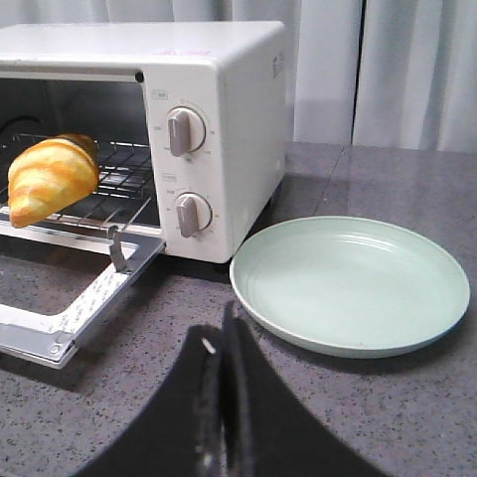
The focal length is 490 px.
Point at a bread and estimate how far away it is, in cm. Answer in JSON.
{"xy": [53, 174], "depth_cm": 43.6}
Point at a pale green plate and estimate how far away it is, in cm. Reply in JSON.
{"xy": [347, 287], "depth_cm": 44.1}
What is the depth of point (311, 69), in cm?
73.2
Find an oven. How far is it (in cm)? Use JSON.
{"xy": [179, 101], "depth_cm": 38.2}
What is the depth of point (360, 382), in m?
0.351
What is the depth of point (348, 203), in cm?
59.7
